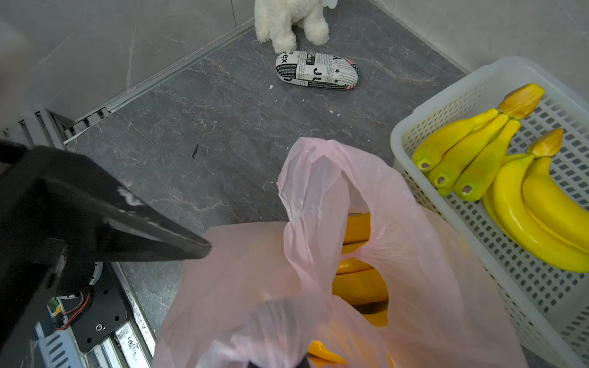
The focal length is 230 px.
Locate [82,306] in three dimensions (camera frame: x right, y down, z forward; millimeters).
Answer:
(-288, 156, 288)

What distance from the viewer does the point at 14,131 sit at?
0.39m

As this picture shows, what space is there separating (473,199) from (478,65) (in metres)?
0.37

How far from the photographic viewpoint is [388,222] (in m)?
0.18

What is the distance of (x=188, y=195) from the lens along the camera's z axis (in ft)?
1.20

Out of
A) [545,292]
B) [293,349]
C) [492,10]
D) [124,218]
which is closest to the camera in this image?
[293,349]

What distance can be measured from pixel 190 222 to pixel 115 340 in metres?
0.17

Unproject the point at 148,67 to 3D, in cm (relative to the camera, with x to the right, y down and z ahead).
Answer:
(-32.5, -24.1, 48.9)

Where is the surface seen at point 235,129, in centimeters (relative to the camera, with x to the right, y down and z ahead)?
(-11.1, -9.4, 41.4)

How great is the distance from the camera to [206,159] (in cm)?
39.0

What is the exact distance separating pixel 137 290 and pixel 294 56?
17.70 inches

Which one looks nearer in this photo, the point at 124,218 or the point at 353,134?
the point at 124,218

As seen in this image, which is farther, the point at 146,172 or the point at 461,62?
the point at 461,62

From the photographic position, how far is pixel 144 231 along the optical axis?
10.5 centimetres

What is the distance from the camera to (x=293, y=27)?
0.51m

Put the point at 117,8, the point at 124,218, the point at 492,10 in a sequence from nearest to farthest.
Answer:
1. the point at 124,218
2. the point at 117,8
3. the point at 492,10

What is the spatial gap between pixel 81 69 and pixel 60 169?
1.580ft

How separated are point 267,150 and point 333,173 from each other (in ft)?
0.82

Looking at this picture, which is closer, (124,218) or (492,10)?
(124,218)

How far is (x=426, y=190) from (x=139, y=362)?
0.42m

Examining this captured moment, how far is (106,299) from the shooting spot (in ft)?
0.98

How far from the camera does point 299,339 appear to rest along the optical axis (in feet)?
0.24

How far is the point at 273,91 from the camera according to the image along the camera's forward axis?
447mm
